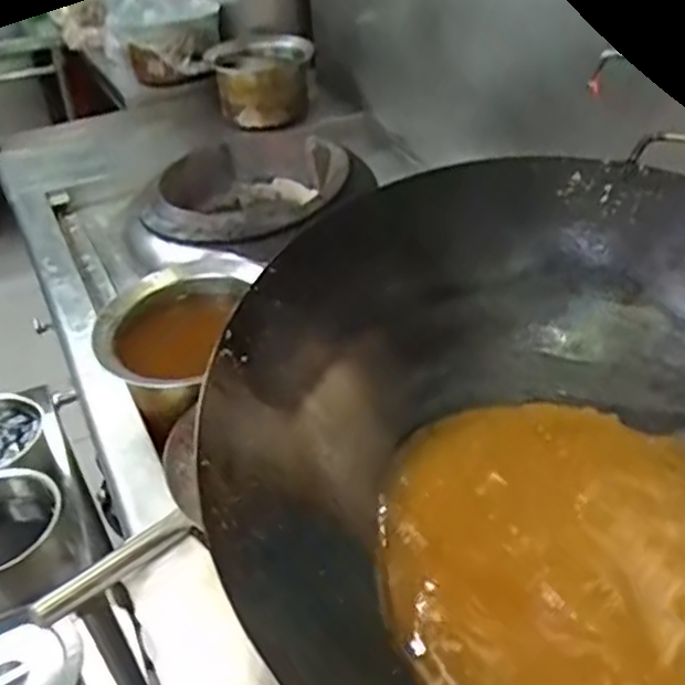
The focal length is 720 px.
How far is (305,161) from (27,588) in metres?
0.921

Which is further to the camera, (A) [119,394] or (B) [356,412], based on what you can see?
(A) [119,394]

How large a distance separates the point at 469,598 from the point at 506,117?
1.200m

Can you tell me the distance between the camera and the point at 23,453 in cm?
92.1

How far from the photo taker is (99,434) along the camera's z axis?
1044 millimetres

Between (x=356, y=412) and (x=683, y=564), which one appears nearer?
(x=683, y=564)

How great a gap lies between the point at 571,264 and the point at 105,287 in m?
0.879

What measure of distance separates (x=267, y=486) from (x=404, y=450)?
7.17 inches

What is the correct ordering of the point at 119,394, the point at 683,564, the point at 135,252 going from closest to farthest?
the point at 683,564 < the point at 119,394 < the point at 135,252

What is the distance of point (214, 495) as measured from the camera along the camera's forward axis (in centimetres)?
61.4

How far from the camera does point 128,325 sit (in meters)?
1.079

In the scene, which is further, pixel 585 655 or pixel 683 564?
pixel 683 564

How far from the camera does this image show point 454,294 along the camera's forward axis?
846mm

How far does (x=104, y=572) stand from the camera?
2.644 ft

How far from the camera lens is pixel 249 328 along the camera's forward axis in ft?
2.354

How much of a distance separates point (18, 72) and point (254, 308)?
1280 millimetres

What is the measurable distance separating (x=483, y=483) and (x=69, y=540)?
58.0cm

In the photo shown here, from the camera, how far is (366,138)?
169.4 cm

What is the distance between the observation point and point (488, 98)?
156.5 centimetres

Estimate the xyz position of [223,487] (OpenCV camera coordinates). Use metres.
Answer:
(-0.104, 0.127, 0.635)

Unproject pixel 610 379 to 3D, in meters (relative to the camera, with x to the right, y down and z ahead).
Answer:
(0.318, 0.044, 0.858)

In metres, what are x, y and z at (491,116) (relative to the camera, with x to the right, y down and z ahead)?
(0.327, -0.497, 1.591)

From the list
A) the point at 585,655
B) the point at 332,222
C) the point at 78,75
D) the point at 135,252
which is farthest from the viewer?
the point at 78,75
